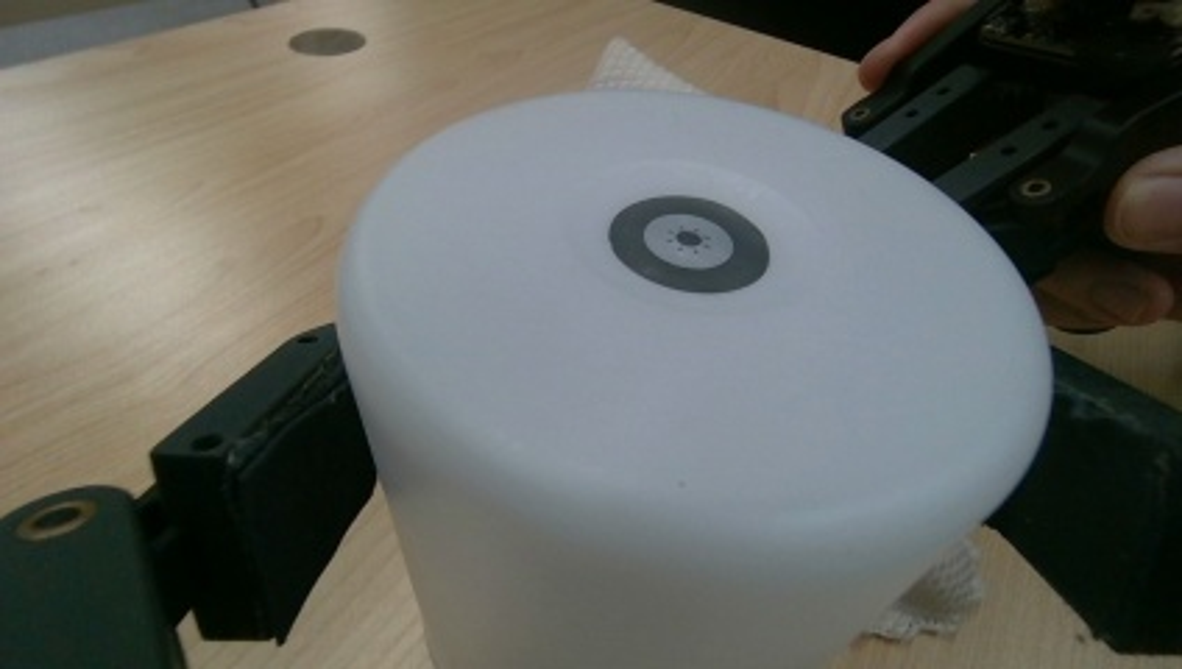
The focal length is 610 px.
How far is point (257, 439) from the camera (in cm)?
6.6
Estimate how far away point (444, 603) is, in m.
0.077
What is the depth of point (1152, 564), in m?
0.061
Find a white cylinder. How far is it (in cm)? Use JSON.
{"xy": [695, 347], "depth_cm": 5.8}
